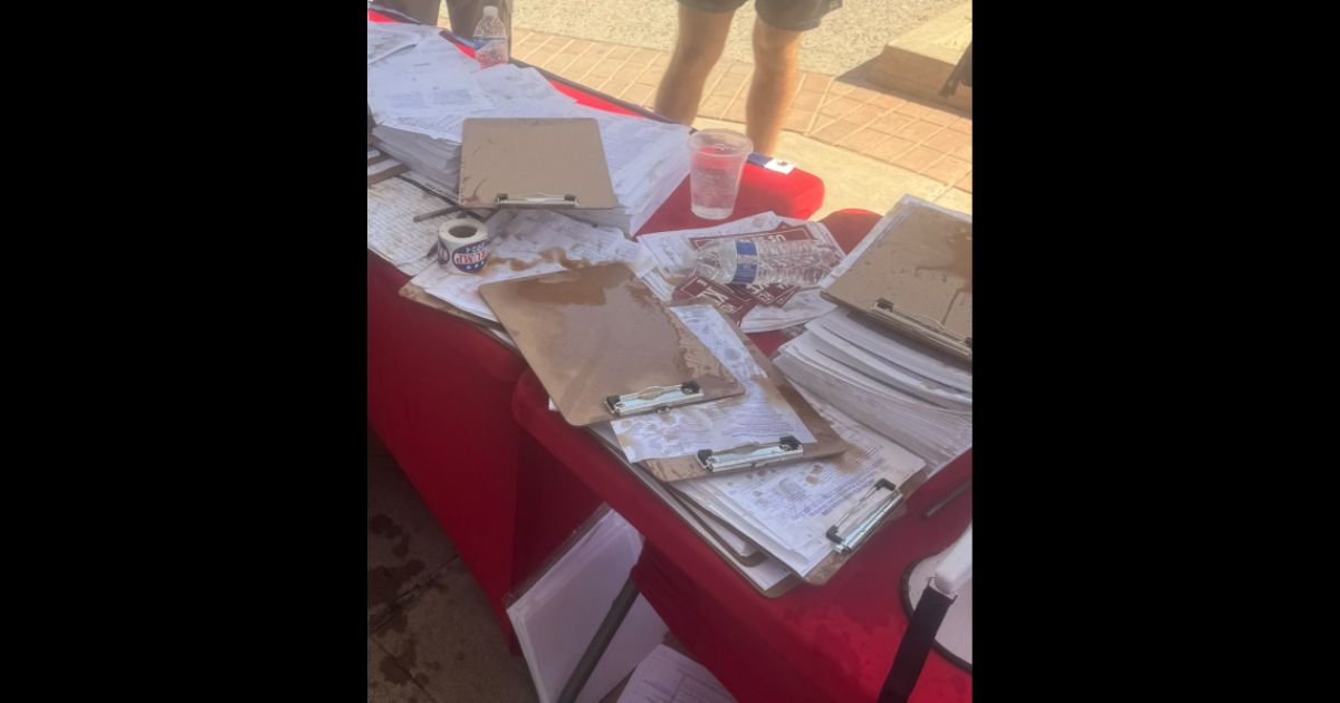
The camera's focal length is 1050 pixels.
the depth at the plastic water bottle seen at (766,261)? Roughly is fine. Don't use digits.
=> One hundred fifty-eight centimetres
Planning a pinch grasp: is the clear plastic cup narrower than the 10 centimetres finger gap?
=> Yes
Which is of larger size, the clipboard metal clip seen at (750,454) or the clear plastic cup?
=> The clear plastic cup
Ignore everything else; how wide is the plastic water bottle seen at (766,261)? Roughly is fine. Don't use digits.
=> Seven centimetres
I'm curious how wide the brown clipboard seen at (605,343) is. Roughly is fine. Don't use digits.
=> Twenty-one centimetres
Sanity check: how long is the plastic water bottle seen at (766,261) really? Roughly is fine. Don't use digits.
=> Twenty-two centimetres
